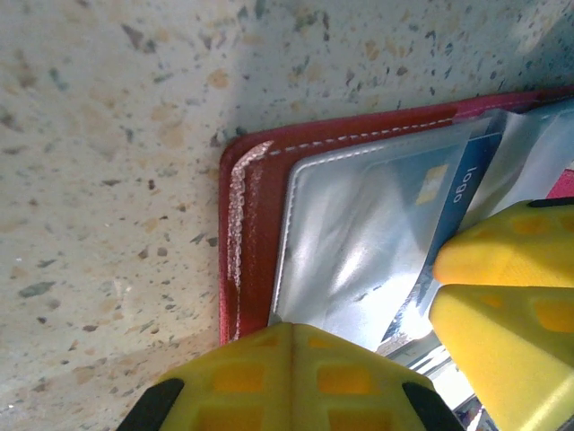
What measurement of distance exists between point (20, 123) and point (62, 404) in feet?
0.199

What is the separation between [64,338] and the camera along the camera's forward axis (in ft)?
0.204

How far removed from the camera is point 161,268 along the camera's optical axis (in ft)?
0.216

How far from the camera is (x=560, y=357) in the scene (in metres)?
0.073

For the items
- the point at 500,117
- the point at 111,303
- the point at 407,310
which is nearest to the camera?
the point at 111,303

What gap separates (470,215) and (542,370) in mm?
53

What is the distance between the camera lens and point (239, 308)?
0.256 feet

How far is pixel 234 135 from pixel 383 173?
0.036 meters

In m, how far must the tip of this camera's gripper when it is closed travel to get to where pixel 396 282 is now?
0.043

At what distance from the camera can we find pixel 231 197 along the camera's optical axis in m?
0.061

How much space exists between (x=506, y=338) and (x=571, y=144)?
8.9 cm

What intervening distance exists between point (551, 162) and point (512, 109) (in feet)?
0.151

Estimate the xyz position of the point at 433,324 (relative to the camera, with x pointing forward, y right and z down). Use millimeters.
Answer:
(106, 45, 33)

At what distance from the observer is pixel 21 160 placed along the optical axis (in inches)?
1.70

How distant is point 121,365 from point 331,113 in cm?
6.9

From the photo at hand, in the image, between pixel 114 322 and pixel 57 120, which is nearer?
pixel 57 120

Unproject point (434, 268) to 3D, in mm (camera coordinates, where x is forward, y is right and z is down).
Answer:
(122, 52, 19)

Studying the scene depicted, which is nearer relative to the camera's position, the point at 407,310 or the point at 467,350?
the point at 467,350

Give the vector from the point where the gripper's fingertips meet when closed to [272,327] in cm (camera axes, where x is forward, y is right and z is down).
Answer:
(-0.8, -0.5, -0.7)

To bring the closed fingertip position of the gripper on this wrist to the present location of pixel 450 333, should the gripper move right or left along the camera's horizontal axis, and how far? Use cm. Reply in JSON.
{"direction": "right", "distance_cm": 4.6}

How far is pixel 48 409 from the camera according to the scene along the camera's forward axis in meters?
0.070

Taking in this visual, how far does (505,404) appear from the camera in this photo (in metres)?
0.087

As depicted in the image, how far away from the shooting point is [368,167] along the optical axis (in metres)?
0.073

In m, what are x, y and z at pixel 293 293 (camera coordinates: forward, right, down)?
(0.084, 0.002, 0.019)

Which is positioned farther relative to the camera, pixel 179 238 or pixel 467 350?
pixel 467 350

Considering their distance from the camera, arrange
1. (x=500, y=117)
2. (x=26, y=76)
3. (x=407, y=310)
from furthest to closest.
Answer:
(x=407, y=310) > (x=500, y=117) > (x=26, y=76)

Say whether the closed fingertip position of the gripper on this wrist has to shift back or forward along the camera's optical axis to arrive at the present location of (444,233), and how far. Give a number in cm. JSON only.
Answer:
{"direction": "forward", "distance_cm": 2.0}
